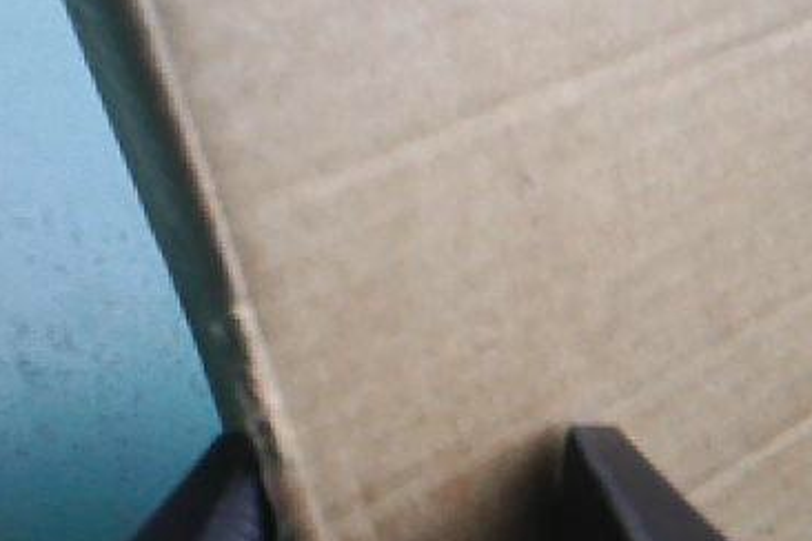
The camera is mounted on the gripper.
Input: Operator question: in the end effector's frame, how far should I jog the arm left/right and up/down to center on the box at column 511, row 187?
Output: right 0.9 cm, up 3.5 cm
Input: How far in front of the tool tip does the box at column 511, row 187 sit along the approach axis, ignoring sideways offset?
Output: 0.6 cm
